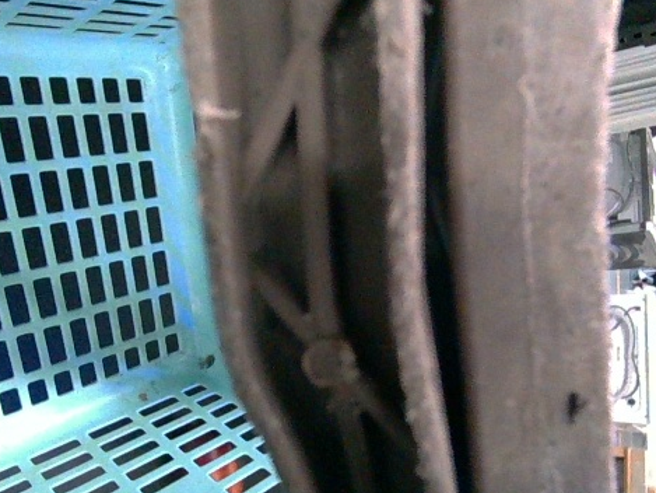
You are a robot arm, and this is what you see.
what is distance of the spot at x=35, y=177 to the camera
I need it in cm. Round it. 14 cm
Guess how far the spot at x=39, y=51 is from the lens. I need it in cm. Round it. 14 cm
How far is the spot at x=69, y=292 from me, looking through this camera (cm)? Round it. 15 cm
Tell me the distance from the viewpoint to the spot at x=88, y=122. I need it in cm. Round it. 15 cm
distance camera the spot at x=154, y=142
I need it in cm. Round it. 16 cm
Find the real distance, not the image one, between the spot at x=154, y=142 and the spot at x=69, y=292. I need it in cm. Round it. 5 cm
